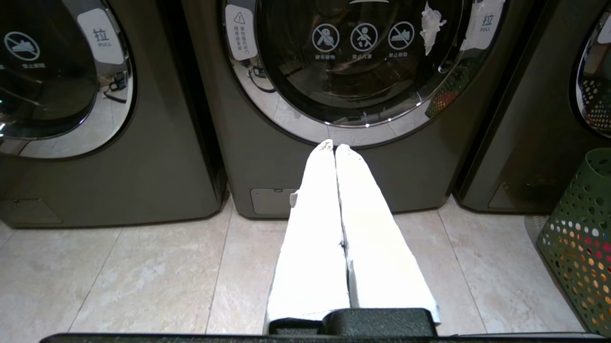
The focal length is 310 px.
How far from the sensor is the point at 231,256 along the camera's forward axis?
887mm

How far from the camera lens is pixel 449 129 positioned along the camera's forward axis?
30.22 inches

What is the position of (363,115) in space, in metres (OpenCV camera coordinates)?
(0.137, -0.136, 0.722)

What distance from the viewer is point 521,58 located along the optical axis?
0.68 m

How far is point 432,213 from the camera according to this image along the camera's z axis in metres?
0.99

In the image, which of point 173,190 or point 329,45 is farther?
point 173,190

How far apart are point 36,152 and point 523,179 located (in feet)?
4.15

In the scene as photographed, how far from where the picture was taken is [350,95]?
27.28 inches

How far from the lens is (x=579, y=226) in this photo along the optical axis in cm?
71.7

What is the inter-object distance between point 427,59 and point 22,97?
0.87 metres

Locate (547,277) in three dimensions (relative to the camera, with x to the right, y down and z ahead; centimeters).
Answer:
(64.5, 27.6, 81.5)

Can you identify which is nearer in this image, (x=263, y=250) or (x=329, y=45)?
(x=329, y=45)

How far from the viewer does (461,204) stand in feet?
3.24

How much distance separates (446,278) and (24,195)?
117.4cm

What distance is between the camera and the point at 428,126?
2.472ft

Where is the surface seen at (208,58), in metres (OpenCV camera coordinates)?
(-0.192, -0.232, 0.622)

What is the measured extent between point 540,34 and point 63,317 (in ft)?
4.17

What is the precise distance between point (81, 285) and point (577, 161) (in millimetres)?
1360

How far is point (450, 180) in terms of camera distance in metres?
0.90

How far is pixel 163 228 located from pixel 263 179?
0.38m
